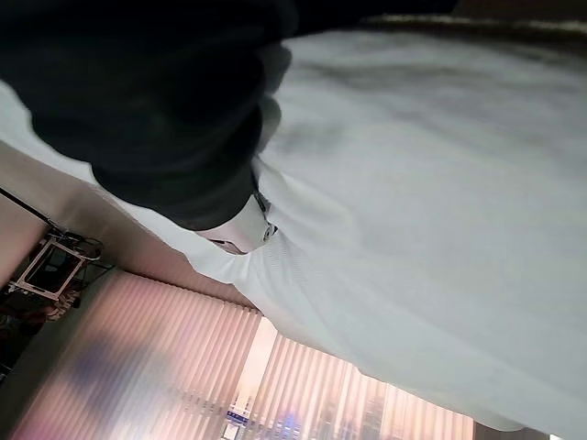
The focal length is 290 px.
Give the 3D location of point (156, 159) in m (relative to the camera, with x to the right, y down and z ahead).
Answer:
(-0.039, -0.023, 0.092)

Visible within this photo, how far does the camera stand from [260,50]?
91 millimetres

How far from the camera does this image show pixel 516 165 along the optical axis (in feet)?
0.278

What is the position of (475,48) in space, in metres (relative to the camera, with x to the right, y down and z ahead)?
(0.055, -0.052, 0.080)

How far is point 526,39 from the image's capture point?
0.280 ft

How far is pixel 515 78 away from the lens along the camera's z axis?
0.081 meters

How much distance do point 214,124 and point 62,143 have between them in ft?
0.168

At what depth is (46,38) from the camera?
0.062 metres

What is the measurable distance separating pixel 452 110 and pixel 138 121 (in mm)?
90

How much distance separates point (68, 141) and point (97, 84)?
0.032 m

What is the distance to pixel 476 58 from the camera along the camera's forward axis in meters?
0.080

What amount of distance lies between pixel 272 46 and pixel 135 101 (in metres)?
0.045

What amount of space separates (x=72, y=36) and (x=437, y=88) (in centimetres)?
9.3

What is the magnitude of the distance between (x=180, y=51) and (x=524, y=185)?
0.344 feet

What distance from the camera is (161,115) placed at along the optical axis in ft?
0.262

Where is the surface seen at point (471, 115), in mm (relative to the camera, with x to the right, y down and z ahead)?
(56, -34, 84)

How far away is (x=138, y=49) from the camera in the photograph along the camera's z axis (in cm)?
6.8

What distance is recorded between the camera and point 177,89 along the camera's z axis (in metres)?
0.078
